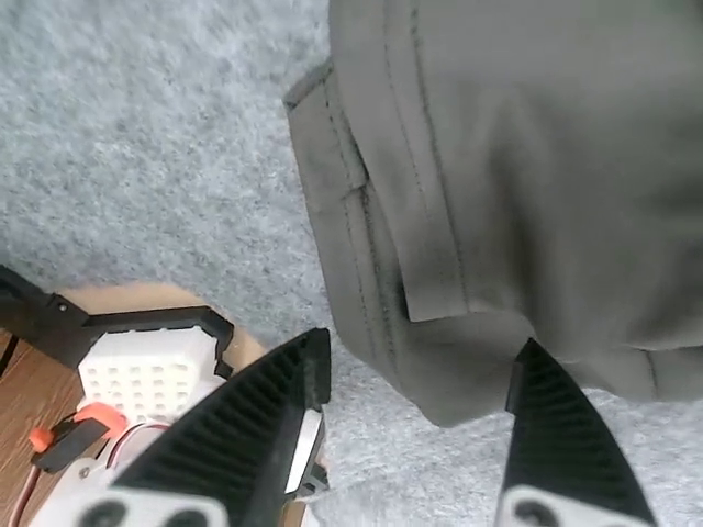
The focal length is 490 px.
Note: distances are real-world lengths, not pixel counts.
pixel 360,127 ↔ pixel 452,482 distance	172 mm
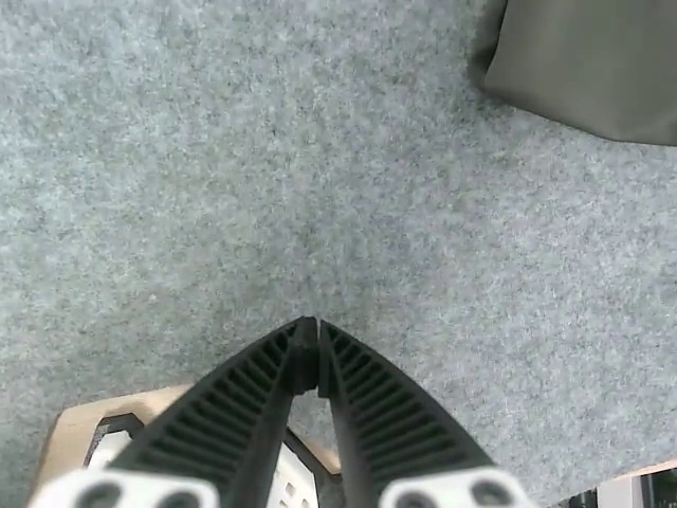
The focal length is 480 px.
the dark green shirt at 587,64 ↔ pixel 37,269 distance	239 mm
